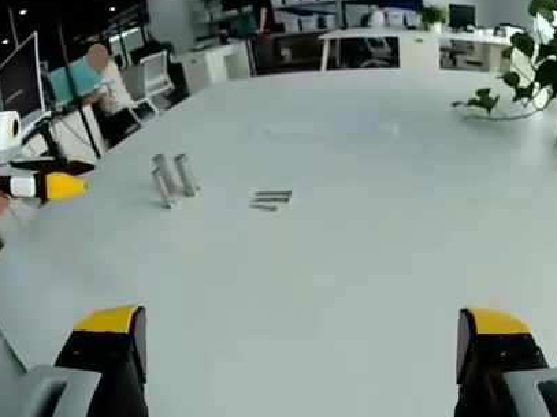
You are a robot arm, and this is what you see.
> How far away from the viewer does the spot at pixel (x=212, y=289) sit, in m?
0.285 m
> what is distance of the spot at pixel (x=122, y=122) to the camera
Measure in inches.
90.2 in
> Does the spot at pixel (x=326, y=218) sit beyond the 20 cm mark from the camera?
yes
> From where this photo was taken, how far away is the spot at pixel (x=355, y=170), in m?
0.417 m
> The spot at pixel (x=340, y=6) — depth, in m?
4.292 m
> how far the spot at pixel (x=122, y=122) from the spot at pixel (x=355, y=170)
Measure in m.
2.531 m
